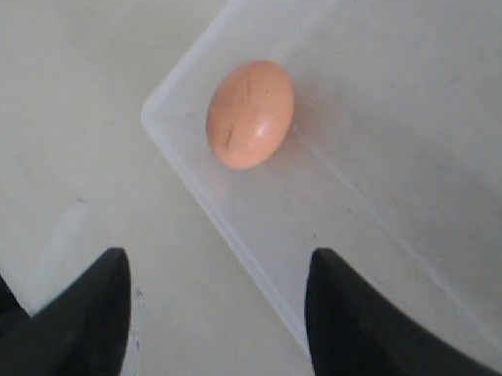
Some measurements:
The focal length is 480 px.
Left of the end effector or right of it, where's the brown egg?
right
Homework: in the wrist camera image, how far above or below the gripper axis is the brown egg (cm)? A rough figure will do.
1 up
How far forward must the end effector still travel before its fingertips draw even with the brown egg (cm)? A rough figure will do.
12
